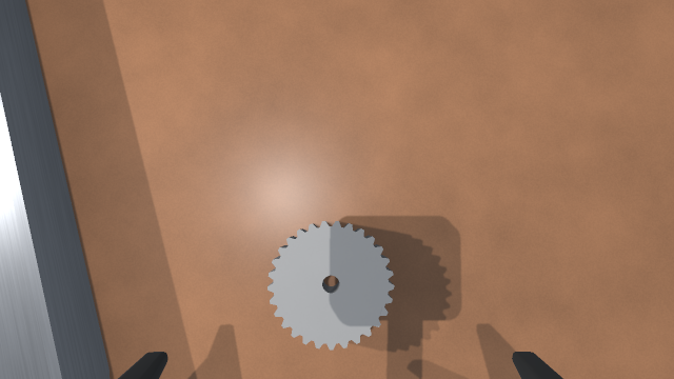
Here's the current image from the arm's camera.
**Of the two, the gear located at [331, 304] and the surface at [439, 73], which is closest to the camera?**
That's the gear located at [331, 304].

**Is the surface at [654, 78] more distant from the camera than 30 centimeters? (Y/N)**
N

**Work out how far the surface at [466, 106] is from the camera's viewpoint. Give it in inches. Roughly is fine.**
The depth is 7 inches.

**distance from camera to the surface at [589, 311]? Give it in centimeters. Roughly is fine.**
Around 17 centimeters.

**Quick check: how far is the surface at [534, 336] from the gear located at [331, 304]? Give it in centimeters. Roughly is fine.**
Roughly 10 centimeters.

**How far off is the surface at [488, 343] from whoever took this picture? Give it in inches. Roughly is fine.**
Depth: 7 inches.

